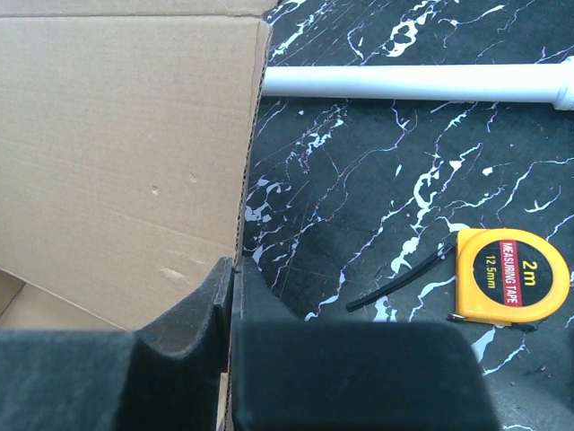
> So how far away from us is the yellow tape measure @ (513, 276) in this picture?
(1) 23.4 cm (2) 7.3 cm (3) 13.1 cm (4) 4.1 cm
(1) 23.4 cm
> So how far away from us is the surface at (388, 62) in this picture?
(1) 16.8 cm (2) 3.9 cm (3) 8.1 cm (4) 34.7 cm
(4) 34.7 cm
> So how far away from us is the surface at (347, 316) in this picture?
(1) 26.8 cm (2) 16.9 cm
(1) 26.8 cm
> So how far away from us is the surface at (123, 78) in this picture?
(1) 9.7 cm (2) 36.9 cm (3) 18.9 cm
(3) 18.9 cm
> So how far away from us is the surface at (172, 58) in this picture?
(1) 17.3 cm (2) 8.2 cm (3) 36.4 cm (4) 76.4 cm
(1) 17.3 cm
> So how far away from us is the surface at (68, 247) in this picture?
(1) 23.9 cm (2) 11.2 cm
(1) 23.9 cm
